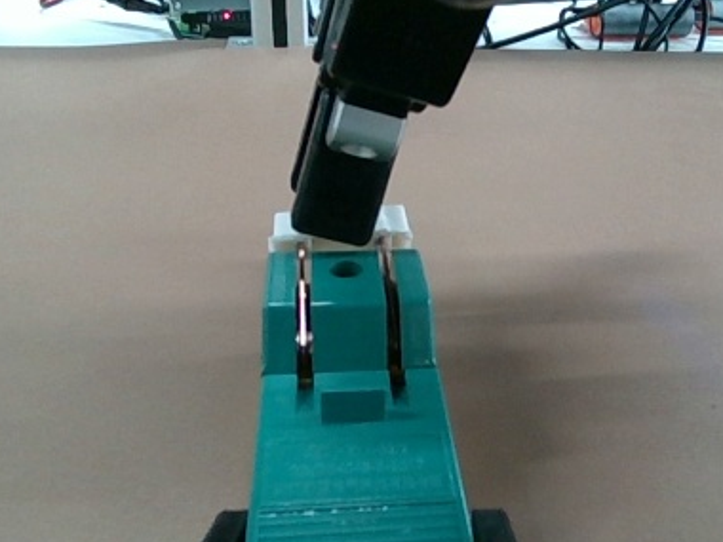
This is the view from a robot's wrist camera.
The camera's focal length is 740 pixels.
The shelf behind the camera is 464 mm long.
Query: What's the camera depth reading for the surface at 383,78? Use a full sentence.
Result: The camera sees the surface at 383,78 at a depth of 15.7 cm.
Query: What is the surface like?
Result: Plain, tan-brown and flat
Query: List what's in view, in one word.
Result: Equipment
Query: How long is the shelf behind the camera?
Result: 464 mm
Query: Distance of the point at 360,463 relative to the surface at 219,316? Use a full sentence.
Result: The surface at 219,316 and the point at 360,463 are 11.5 cm apart.
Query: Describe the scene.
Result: A teal part with two shiny metal strips and a white piece at its far end reaches in from the bottom of the view. A black part with a silver-grey section comes down from the top to meet it. Behind them is a plain brown surface, with cables and electronics along the far edge.
